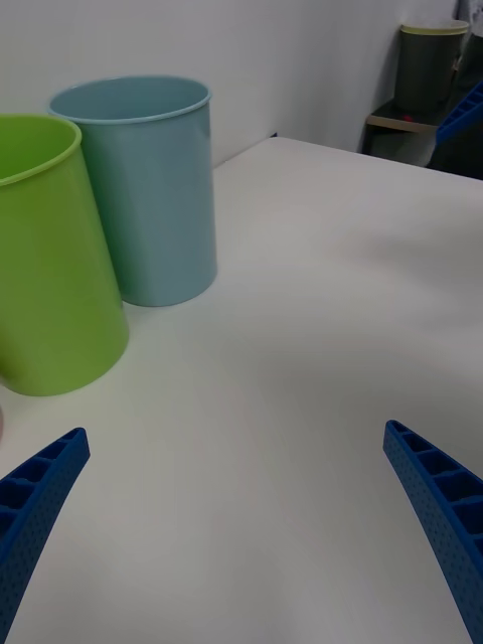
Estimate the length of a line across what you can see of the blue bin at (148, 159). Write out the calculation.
Actual span ≈ 26.5 cm
Edge pixels: (128, 76), (137, 304)
Span in the image = √((137 - 128)² + (304 - 76)²) = 228 px
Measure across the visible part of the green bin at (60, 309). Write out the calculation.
Actual span ≈ 25.5 cm
Edge pixels: (63, 121), (63, 391)
Span in the image = 391 - 121 = 270 px
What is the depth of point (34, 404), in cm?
40.0
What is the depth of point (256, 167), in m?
0.791
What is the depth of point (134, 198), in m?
0.393
